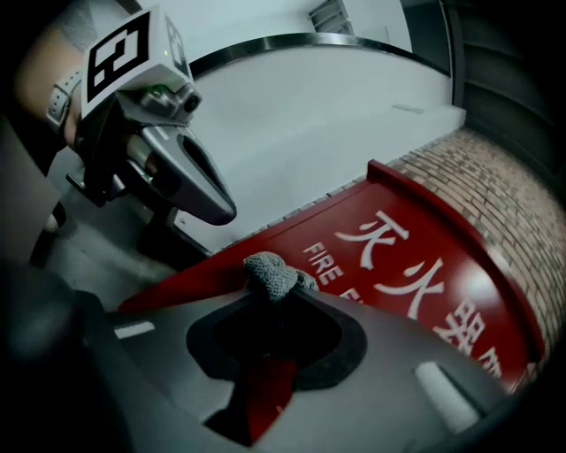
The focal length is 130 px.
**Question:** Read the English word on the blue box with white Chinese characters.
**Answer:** The box is red rather than blue, and the clearly readable English word on it is "FIRE".

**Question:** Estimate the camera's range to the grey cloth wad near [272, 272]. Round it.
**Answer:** Approx. 10 cm.

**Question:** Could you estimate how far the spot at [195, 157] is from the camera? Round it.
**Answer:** Approx. 12 cm.

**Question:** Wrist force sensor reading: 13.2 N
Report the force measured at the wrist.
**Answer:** The wrist force sensor reads 13.2 N.

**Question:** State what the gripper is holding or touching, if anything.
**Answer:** The gripper appears to be holding a bunched-up piece of grey textured fabric at its tip.

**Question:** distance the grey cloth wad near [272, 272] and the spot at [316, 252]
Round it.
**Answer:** Approx. 5 cm.

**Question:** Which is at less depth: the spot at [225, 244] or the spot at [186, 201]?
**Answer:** The spot at [186, 201].

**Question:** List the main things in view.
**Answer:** Gripper, handheld device with a marker cube, person's wrist with a watch, grey cloth, fire equipment box, wall, tiled surface

